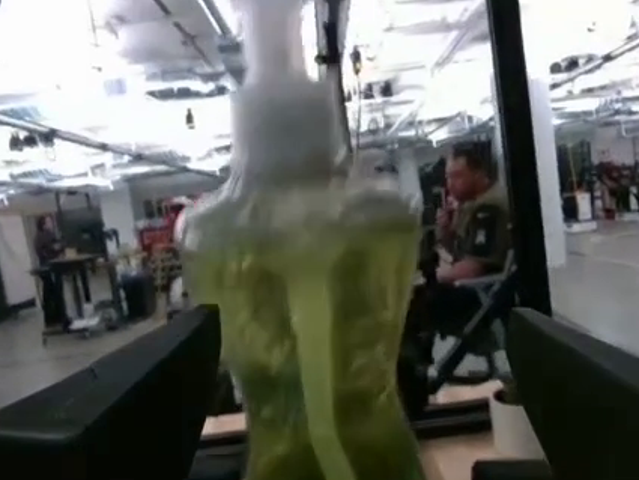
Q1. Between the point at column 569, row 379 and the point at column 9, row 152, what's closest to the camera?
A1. point at column 569, row 379

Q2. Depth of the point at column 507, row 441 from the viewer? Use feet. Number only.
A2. 2.1

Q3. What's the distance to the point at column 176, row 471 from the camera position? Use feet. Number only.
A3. 0.3

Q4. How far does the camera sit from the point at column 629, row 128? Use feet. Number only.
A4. 16.9

